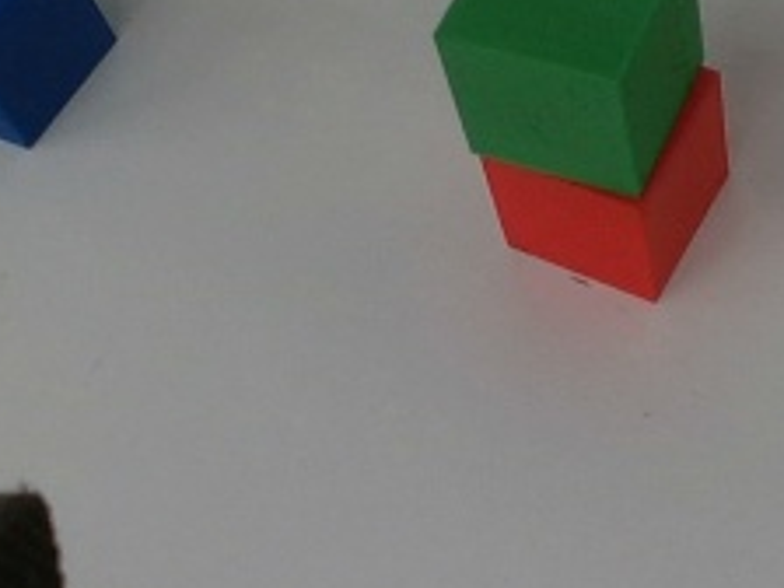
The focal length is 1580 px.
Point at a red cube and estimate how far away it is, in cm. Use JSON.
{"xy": [610, 236], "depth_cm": 42.5}
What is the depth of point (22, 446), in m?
0.44
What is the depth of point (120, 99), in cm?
50.3
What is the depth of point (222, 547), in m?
0.41
